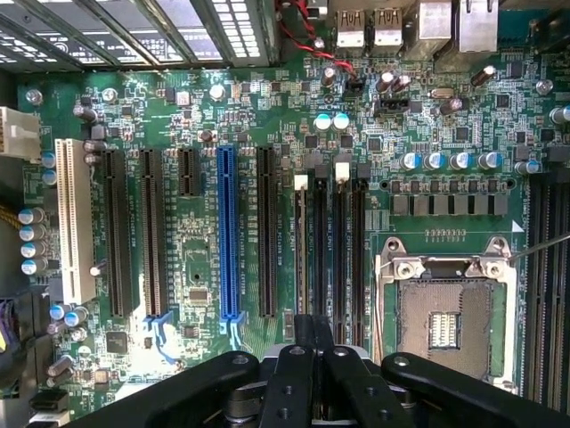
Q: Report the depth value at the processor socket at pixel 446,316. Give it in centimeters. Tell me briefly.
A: Along the camera's viewing axis, the processor socket at pixel 446,316 is 18.9 centimetres out.
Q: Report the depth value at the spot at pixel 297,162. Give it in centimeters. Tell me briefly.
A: Along the camera's viewing axis, the spot at pixel 297,162 is 18.8 centimetres out.
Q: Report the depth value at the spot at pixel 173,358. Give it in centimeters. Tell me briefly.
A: Along the camera's viewing axis, the spot at pixel 173,358 is 19.7 centimetres out.
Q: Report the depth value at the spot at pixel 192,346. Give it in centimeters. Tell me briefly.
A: Along the camera's viewing axis, the spot at pixel 192,346 is 19.7 centimetres out.
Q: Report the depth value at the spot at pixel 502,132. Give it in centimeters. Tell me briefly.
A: Along the camera's viewing axis, the spot at pixel 502,132 is 18.3 centimetres out.
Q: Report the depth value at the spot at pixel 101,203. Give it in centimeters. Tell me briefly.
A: Along the camera's viewing axis, the spot at pixel 101,203 is 19.2 centimetres out.
